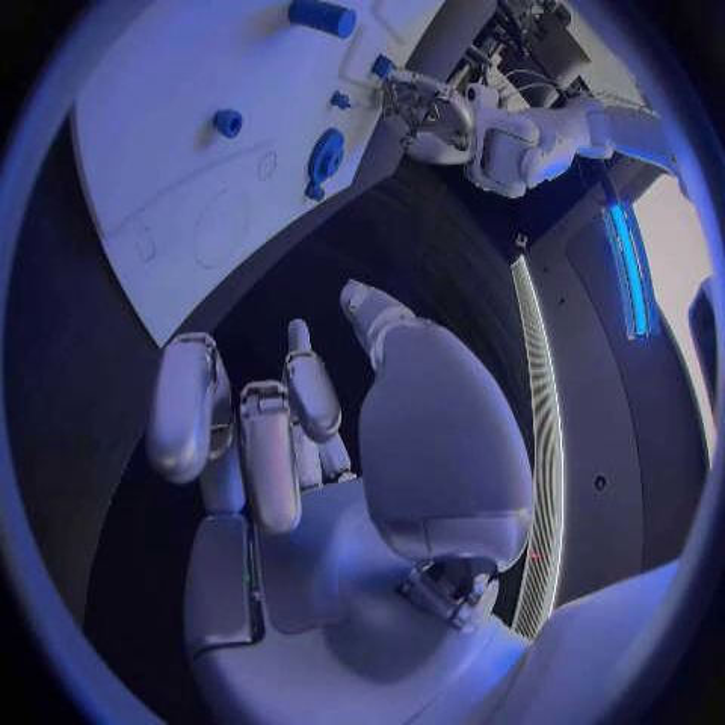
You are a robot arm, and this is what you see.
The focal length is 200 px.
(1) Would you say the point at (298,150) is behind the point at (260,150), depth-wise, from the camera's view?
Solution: Yes.
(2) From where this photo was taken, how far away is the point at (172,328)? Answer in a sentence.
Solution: In this image, the depth of the point at (172,328) is roughly 143 millimetres.
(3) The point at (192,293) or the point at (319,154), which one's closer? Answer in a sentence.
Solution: In this photo, of the point at (319,154) and the point at (192,293), the one closer to the camera is the point at (192,293).
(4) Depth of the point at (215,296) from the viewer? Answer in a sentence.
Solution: Seen from the camera, the point at (215,296) lies at a depth of 199 millimetres.
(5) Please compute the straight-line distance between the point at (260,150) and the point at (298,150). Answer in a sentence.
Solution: Measured point to point, the point at (260,150) and the point at (298,150) are 56 millimetres apart.
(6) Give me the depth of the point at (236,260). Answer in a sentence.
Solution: In camera coordinates, the point at (236,260) has a depth of 187 millimetres.
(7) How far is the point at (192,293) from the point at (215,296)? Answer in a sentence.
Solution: The Euclidean distance from the point at (192,293) to the point at (215,296) measures 55 millimetres.
